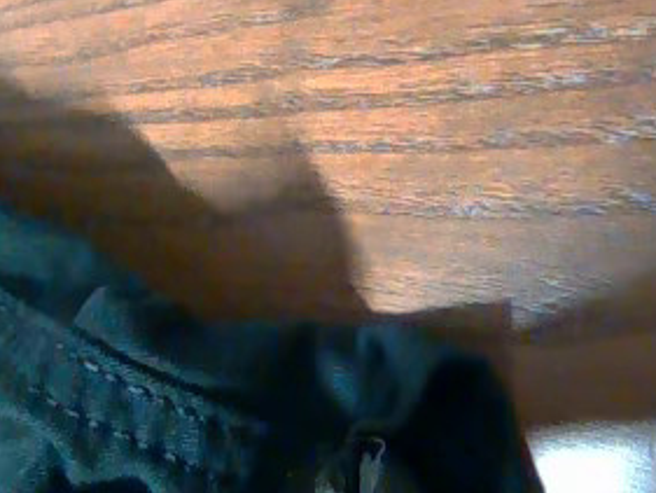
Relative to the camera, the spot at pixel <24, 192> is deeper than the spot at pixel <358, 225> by 6 centimeters.
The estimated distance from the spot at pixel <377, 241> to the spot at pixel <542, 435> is 3 centimeters.
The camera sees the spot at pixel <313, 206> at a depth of 11 centimeters.
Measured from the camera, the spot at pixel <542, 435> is 9 centimeters away.
